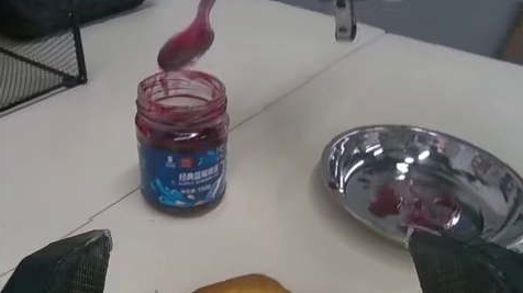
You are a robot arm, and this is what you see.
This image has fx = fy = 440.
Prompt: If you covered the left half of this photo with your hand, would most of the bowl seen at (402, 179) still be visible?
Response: yes

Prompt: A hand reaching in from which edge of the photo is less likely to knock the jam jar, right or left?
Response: right

